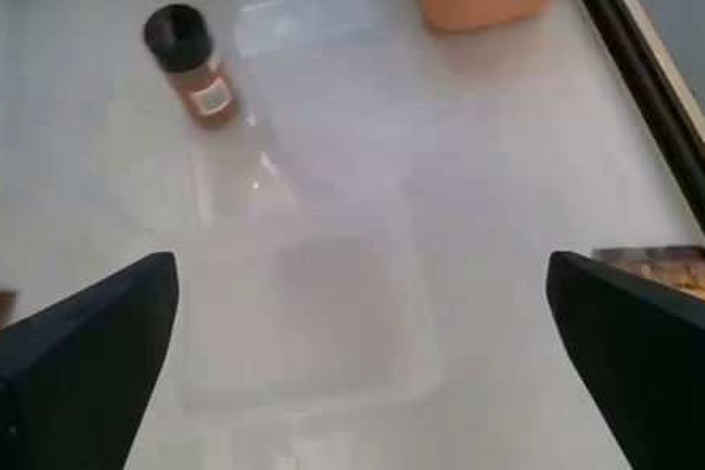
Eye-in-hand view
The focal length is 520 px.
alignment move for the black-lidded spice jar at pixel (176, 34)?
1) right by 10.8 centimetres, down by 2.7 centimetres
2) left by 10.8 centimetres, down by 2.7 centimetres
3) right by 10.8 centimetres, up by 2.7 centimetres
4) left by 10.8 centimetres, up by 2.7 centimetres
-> 4)
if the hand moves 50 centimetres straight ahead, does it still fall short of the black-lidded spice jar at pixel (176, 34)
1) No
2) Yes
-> 1)
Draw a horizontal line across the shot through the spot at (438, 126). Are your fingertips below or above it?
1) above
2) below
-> 2)
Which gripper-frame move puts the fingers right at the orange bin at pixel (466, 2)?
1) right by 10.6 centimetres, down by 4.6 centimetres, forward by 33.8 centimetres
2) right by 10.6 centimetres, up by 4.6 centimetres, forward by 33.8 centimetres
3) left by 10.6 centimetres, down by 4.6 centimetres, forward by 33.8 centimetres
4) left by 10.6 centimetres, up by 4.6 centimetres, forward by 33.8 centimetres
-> 2)
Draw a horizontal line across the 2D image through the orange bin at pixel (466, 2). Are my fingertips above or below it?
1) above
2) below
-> 2)
